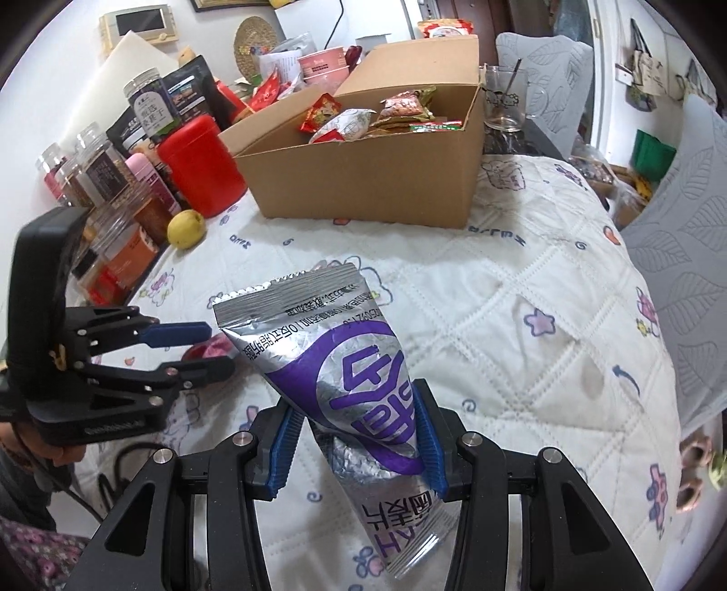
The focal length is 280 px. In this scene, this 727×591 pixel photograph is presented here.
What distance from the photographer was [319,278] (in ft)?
0.321

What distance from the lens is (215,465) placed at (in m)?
0.062

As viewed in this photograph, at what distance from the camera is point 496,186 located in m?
0.243

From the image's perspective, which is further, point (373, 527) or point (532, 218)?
point (532, 218)

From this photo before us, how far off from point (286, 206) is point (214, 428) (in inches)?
8.91

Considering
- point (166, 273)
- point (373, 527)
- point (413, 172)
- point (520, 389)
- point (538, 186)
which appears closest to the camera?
point (373, 527)

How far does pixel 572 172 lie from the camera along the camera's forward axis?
0.234 m

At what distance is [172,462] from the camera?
2.36 inches

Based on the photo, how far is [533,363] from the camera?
0.138 meters

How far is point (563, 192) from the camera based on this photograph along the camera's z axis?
0.692 ft

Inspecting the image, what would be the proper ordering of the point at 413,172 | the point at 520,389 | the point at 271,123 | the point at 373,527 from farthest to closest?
the point at 271,123 → the point at 413,172 → the point at 520,389 → the point at 373,527

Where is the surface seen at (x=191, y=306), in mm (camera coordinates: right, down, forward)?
(-173, -4, 256)

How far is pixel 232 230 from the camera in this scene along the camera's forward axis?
0.324 metres

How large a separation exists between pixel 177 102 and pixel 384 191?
1.451ft

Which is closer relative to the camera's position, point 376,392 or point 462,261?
point 376,392

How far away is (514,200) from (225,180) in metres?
0.383

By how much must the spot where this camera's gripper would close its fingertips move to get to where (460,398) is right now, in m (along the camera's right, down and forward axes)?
(0.055, 0.012, 0.013)

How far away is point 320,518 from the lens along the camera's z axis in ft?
0.399

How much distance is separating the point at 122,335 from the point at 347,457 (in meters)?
0.179

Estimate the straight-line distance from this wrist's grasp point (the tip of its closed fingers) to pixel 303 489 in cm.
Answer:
7.2

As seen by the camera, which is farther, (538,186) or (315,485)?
(538,186)

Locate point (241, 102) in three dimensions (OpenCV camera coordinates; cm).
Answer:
(-20.3, -36.5, 35.9)

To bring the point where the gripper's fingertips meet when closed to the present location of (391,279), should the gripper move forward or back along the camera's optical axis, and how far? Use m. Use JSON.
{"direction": "forward", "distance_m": 0.074}

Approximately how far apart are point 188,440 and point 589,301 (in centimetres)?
30.6

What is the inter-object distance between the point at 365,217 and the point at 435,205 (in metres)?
0.070

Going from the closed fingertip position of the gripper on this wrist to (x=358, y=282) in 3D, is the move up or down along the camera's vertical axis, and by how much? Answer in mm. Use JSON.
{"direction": "up", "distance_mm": 47}

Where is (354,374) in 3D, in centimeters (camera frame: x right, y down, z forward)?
(-0.1, 1.9, 8.2)
